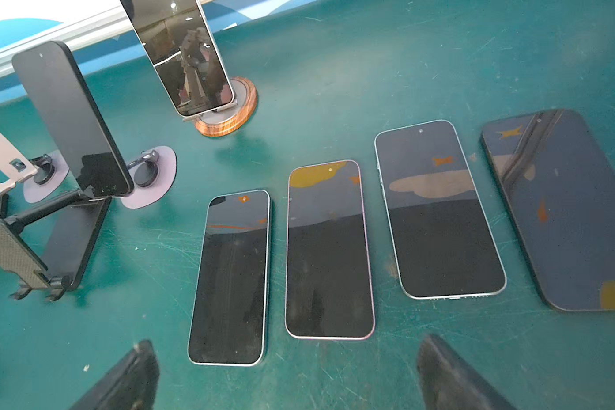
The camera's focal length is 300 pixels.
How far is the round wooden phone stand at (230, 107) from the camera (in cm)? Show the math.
True size ≈ 8.9 cm
Edges: (205, 135), (253, 84)
Size in the image = √((253 − 205)² + (135 − 84)²) = 70 px
Depth = focal length × true size / size in the image = 300 × 8.9 / 70 = 38.1 cm
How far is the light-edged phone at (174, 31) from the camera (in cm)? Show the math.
True size ≈ 6.9 cm
Edges: (142, 45), (204, 19)
Size in the image = √((204 − 142)² + (45 − 19)²) = 67 px
Depth = focal length × true size / size in the image = 300 × 6.9 / 67 = 30.9 cm
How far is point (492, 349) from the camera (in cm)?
19.7
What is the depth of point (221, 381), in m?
0.24
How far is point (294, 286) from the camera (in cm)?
25.5
